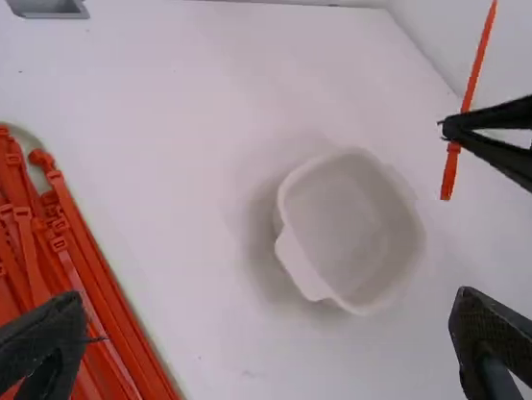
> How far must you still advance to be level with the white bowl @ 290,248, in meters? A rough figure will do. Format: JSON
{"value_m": 0.17}
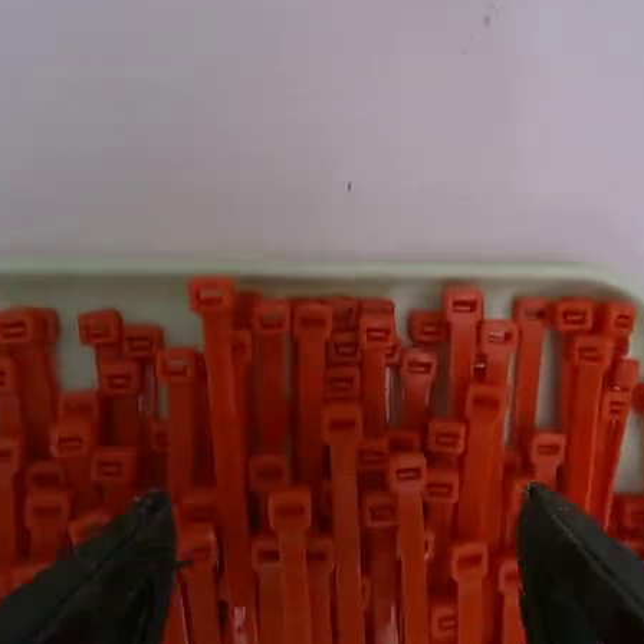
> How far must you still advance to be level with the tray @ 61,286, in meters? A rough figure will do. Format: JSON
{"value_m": 0.05}
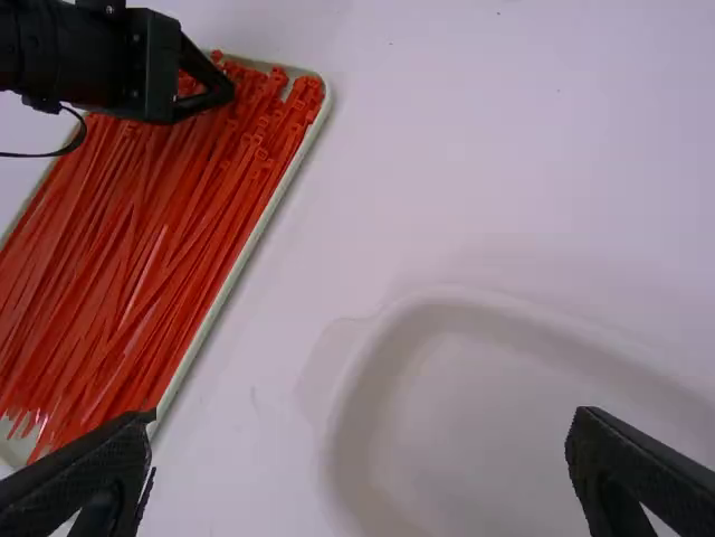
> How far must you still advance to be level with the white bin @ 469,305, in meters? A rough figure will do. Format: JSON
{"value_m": 0.13}
